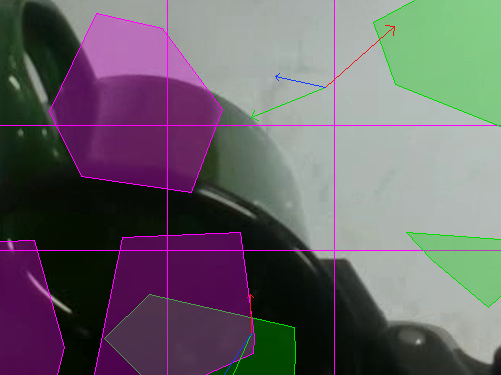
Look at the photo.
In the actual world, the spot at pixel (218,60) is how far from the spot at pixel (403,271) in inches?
4.0 inches

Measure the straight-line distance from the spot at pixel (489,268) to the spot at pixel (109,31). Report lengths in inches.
6.4 inches

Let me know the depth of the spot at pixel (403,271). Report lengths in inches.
13.7 inches

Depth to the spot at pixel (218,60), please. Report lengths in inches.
13.5 inches

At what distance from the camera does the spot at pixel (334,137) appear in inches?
13.7 inches

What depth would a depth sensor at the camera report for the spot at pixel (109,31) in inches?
13.4 inches

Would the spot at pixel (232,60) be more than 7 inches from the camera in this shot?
yes

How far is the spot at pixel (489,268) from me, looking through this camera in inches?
13.8 inches

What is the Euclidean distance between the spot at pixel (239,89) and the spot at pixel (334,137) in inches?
1.5 inches

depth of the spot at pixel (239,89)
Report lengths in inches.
13.6 inches

